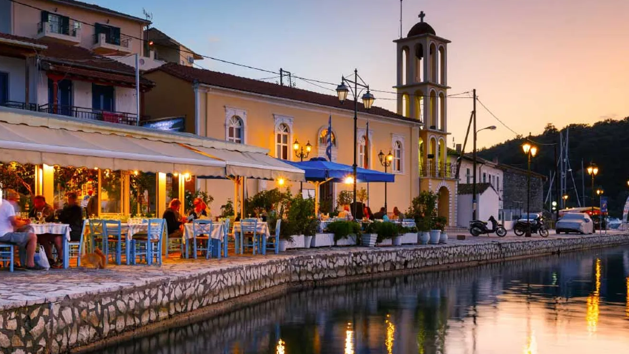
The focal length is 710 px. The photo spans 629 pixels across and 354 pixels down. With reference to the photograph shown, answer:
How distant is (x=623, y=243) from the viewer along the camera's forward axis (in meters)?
41.2

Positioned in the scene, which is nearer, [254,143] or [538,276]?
[538,276]

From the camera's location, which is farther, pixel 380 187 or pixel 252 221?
pixel 380 187

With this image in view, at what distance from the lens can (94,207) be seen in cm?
1641

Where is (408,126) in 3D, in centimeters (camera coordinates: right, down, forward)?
(491, -264, 3726)

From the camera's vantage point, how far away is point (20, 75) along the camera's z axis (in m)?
26.2

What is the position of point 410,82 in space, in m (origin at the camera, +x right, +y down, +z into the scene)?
(5.53, -5.44, 41.18)

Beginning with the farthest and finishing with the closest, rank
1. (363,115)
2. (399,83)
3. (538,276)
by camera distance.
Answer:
(399,83) → (363,115) → (538,276)

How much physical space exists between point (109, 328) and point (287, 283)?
6.74 meters

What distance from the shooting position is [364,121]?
34041 millimetres

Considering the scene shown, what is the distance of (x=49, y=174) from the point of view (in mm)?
14059

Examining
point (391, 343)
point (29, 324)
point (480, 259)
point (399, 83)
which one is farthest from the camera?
point (399, 83)

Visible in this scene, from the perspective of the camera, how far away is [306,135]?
101 feet

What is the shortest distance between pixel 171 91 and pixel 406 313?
17.9 m

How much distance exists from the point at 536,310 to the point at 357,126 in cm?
2115

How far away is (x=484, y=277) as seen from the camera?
19.6m

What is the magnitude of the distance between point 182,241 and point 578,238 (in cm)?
2491

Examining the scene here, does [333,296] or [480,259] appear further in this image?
[480,259]

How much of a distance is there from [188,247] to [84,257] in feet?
8.47

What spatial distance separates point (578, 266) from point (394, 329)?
15.7 metres

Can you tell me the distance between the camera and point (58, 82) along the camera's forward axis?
1048 inches

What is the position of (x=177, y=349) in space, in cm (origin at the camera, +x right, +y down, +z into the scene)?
(-169, 212, 865)

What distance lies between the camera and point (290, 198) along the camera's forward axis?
17982 millimetres
